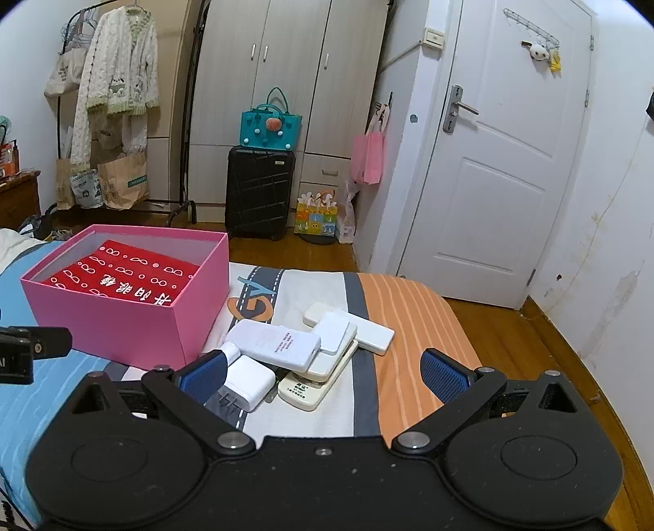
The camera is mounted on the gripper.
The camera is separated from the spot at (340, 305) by 0.519 meters.
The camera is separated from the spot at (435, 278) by 1.473 meters.
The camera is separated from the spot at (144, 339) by 0.303 meters.
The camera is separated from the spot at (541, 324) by 1.376 meters.
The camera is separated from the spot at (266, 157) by 1.486 meters.
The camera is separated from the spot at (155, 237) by 0.450 meters.
